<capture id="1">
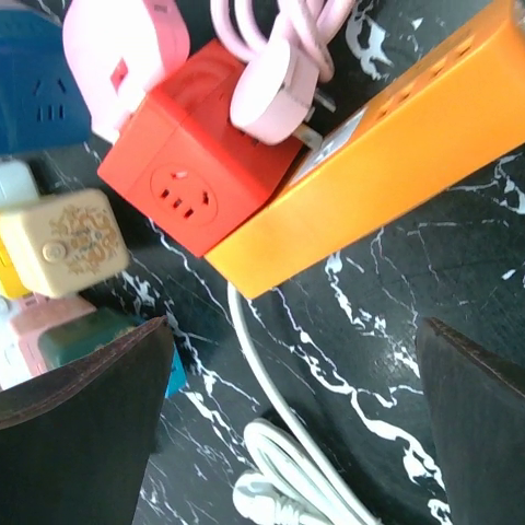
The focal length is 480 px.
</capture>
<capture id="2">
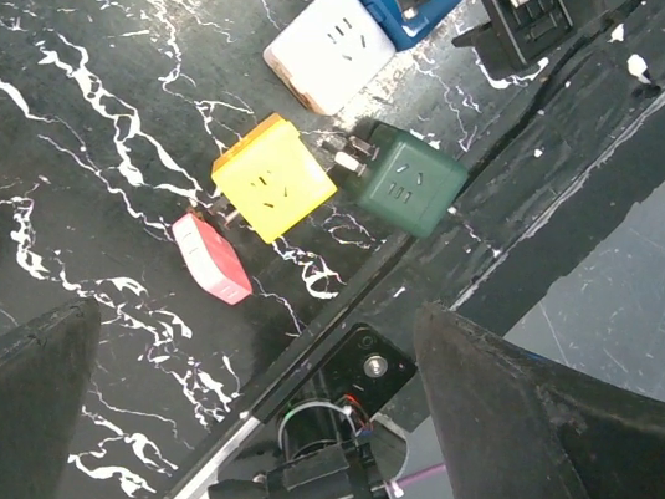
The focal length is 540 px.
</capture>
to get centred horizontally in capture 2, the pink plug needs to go right.
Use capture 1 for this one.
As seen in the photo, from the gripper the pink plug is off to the left.
